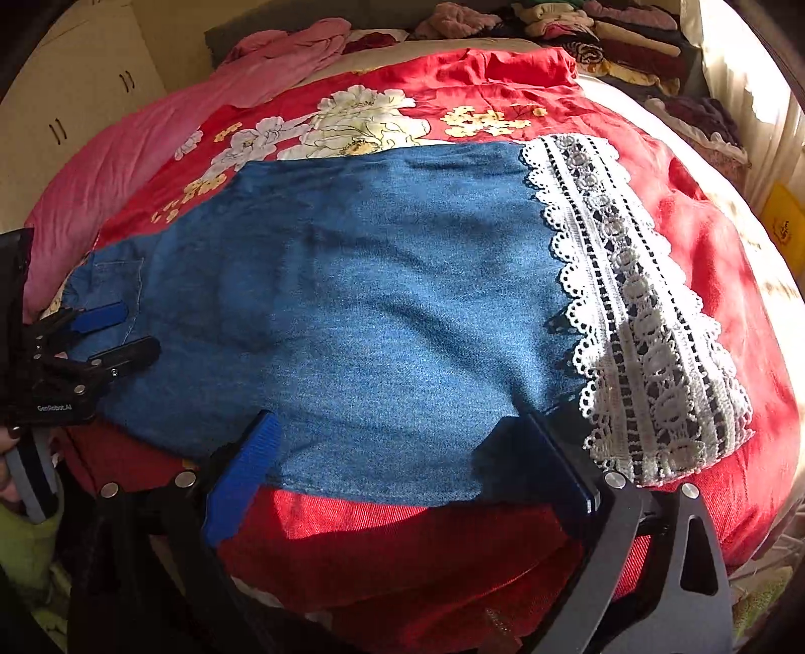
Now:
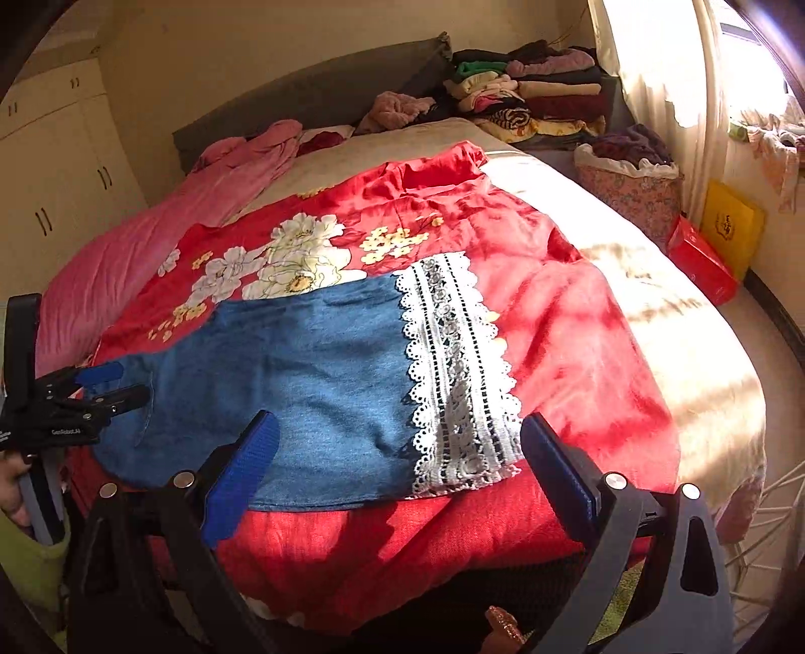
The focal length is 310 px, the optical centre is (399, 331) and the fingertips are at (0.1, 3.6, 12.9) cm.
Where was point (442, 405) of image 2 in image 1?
[617, 343]
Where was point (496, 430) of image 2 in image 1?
[719, 403]
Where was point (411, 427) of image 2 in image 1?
[568, 373]
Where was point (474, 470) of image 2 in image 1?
[682, 465]
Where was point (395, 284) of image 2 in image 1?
[520, 154]
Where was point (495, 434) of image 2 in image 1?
[718, 409]
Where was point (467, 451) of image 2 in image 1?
[669, 429]
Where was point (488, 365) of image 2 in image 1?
[677, 293]
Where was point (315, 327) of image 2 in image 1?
[393, 191]
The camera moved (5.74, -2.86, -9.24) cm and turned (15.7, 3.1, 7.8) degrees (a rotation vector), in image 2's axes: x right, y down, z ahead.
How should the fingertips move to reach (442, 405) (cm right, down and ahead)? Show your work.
In image 1: (617, 343)
Lens distortion: too large to triangulate
Depth ≈ 19.5 cm
Right of the camera ≈ 2.8 cm
Down from the camera ≈ 4.8 cm
From the fingertips = (right, down, depth) - fingertips = (2.8, 4.8, 19.5) - (0.1, 3.6, 12.9) = (2.7, 1.2, 6.6) cm
Between the fingers? no
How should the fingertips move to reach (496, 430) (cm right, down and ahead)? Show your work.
In image 1: (719, 403)
Lens distortion: too large to triangulate
Depth ≈ 14.7 cm
Right of the camera ≈ 4.9 cm
Down from the camera ≈ 5.1 cm
From the fingertips = (right, down, depth) - fingertips = (4.9, 5.1, 14.7) - (0.1, 3.6, 12.9) = (4.8, 1.5, 1.8) cm
Between the fingers? no
